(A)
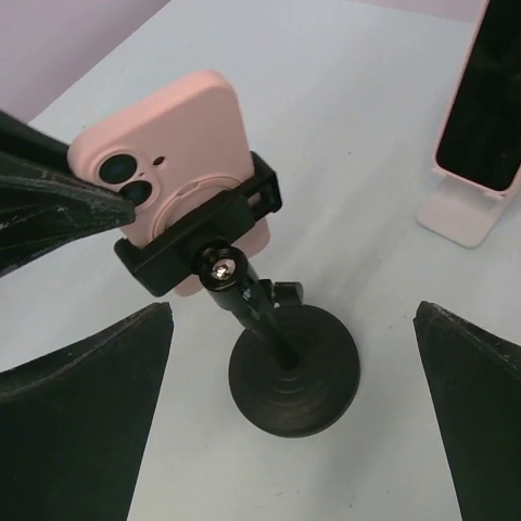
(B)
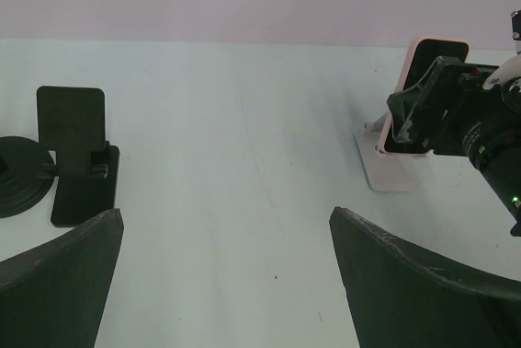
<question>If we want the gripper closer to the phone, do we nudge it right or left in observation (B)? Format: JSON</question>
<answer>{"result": "right"}</answer>
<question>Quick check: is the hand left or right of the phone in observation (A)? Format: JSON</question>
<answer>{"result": "right"}</answer>
